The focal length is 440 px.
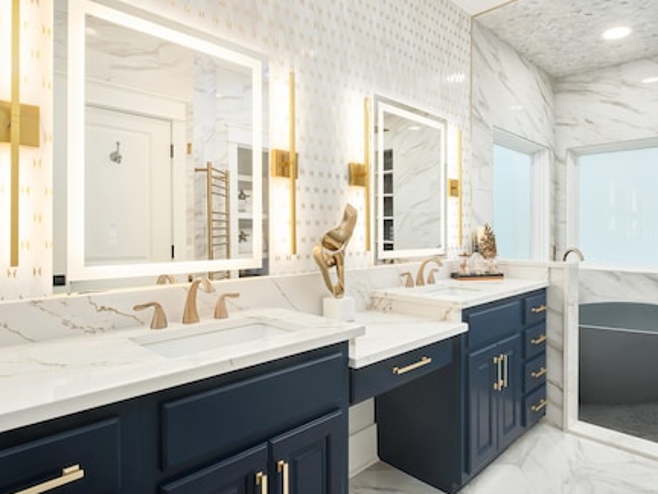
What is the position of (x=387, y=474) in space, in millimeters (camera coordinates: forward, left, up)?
(2194, -306, -1140)

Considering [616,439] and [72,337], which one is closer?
[72,337]

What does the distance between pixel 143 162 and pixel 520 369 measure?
82.3 inches

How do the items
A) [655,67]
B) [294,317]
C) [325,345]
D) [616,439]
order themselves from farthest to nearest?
[655,67] > [616,439] > [294,317] > [325,345]

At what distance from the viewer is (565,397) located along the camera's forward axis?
8.20ft

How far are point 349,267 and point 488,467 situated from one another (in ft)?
4.09

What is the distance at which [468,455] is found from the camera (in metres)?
1.97

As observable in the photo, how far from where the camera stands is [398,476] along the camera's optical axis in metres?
2.17

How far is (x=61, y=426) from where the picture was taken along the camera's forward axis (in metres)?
0.91

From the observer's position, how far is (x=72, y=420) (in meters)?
0.92

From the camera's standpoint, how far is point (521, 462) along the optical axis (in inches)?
87.0

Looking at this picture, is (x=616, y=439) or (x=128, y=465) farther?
(x=616, y=439)

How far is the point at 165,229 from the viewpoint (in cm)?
163

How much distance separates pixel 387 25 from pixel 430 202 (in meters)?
1.04

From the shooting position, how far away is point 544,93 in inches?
149

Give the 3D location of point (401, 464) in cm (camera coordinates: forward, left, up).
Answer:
(220, -38, -110)

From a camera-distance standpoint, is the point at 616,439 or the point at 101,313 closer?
the point at 101,313

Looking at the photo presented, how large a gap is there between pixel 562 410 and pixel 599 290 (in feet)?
5.80

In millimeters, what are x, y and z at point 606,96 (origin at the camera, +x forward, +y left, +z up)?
(3662, -2554, 1380)

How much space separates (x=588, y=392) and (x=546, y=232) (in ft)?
5.17

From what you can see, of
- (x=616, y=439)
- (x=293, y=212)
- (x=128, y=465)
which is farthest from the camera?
(x=616, y=439)

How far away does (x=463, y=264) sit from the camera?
2.72 metres

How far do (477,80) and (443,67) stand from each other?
40cm
